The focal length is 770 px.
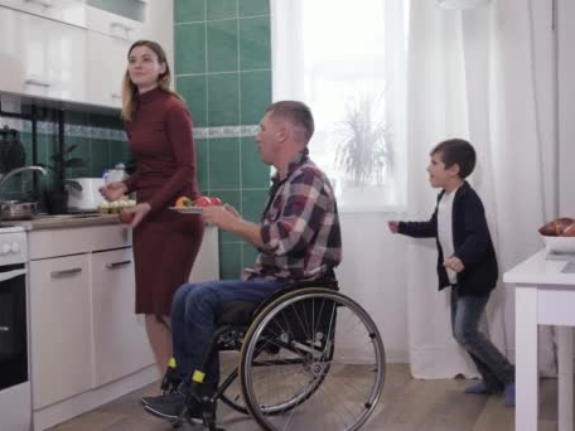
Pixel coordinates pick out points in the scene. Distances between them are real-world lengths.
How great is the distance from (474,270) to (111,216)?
60.5 inches

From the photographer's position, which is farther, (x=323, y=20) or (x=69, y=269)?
(x=323, y=20)

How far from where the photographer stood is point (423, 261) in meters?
3.64

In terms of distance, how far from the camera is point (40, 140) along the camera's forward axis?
11.5 feet

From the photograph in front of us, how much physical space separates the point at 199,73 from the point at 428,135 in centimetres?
135

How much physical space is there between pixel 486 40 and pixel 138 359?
2138 mm

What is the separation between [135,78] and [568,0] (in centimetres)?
199

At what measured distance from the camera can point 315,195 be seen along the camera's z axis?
2.48 meters

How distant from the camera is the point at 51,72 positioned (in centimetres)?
316

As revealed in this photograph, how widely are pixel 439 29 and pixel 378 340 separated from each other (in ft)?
5.71

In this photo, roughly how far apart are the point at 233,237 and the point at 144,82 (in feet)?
4.57

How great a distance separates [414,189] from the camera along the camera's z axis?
145 inches

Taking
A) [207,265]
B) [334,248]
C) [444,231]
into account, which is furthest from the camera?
[207,265]

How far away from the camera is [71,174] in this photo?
3.73 metres

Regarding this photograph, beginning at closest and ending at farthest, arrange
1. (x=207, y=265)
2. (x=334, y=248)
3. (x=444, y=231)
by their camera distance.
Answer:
(x=334, y=248), (x=444, y=231), (x=207, y=265)

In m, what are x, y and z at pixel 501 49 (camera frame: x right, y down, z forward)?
(0.98, -0.76, 3.58)

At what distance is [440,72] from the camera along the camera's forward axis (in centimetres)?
364

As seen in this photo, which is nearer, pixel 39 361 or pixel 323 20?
pixel 39 361

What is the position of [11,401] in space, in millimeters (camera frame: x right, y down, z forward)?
(-951, 642, 2646)

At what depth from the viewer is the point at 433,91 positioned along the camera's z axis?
365 centimetres

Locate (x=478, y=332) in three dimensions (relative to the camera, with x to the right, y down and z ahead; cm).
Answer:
(81, 49, 330)

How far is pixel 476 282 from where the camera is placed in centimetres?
326

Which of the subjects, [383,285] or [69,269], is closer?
[69,269]
